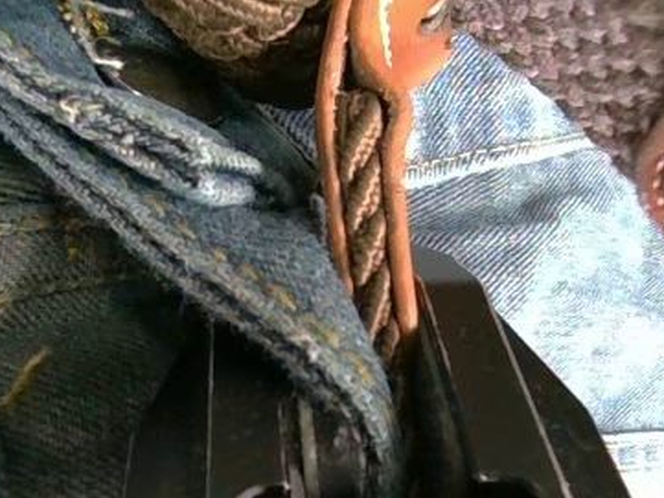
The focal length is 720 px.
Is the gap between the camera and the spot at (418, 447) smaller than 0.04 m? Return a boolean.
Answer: False
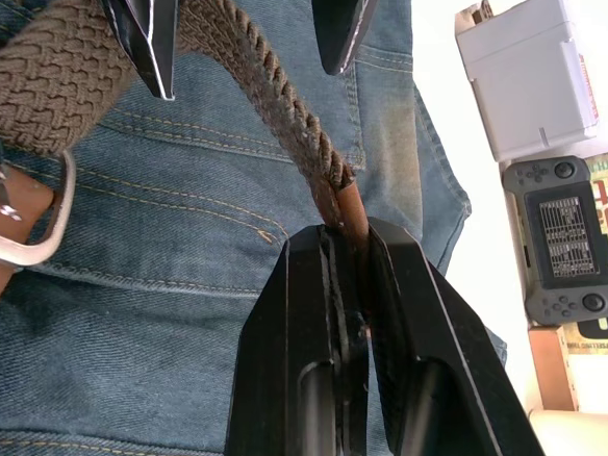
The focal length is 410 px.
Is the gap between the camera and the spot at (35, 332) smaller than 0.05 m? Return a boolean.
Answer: False
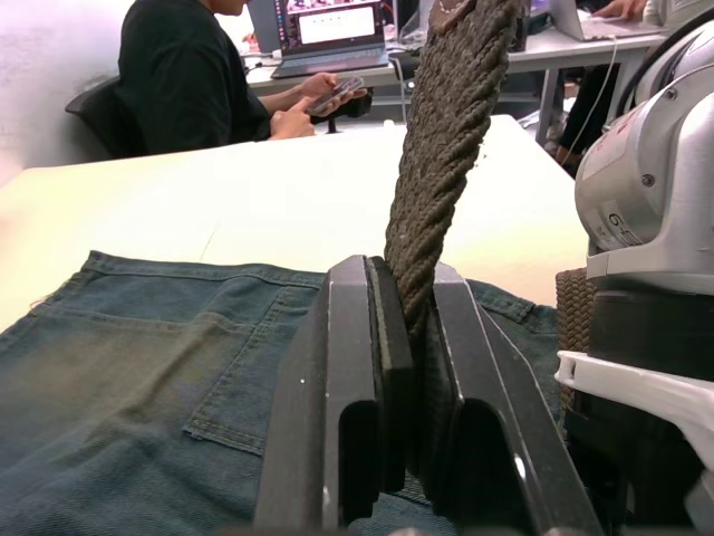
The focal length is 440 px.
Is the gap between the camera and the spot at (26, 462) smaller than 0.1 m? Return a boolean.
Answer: False
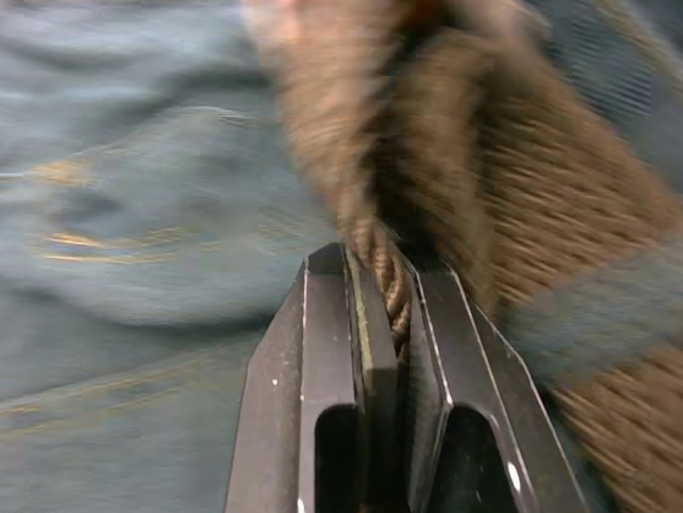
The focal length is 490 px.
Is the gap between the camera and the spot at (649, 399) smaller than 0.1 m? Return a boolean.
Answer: True
